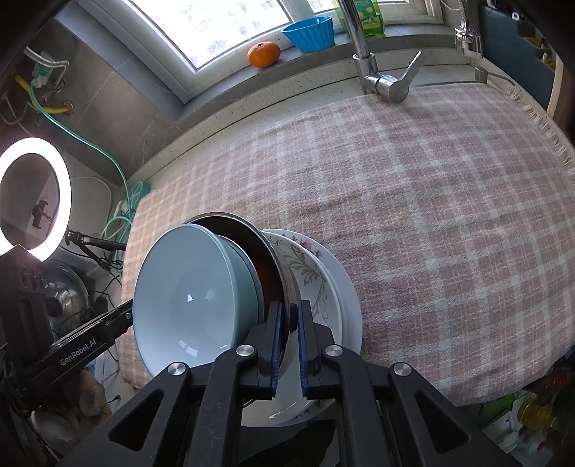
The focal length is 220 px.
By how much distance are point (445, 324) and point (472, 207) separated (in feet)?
0.416

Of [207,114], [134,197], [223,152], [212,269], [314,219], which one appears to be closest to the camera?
[212,269]

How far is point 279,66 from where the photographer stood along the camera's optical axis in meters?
0.353

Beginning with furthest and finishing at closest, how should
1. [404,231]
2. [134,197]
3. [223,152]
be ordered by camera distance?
[134,197], [223,152], [404,231]

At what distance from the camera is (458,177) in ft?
0.621

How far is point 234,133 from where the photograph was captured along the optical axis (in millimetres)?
447

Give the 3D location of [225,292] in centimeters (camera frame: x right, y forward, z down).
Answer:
(-3.9, 13.1, 2.6)

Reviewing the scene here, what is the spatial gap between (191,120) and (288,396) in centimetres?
58.6

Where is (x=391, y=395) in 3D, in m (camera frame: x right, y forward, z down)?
(0.035, 0.058, 0.050)

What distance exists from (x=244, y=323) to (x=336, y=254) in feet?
0.469

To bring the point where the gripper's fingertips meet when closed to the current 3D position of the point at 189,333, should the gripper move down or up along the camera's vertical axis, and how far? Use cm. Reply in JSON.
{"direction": "down", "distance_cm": 2.2}

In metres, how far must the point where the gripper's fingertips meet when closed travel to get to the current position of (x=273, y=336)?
0.042

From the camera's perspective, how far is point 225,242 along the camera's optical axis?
0.122 metres

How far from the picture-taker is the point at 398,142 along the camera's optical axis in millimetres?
234

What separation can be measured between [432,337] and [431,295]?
0.039 m

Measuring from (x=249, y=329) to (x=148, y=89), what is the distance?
598 millimetres

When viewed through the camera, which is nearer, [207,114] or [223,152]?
[223,152]

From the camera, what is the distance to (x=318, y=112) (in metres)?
0.311

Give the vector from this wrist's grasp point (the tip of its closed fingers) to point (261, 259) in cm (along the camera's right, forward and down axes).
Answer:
(-1.8, 0.8, -3.0)

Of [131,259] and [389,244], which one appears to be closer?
[389,244]

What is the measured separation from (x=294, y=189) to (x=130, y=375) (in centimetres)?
45.0

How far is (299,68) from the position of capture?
1.169 ft

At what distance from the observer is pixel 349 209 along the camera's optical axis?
0.762ft

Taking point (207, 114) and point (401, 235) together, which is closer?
point (401, 235)

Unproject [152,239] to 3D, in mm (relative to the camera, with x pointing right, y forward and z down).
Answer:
(-270, 379, -21)

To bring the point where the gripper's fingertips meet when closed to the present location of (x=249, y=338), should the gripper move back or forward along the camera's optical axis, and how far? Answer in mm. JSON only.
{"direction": "back", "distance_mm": 39}

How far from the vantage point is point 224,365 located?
6.8 centimetres
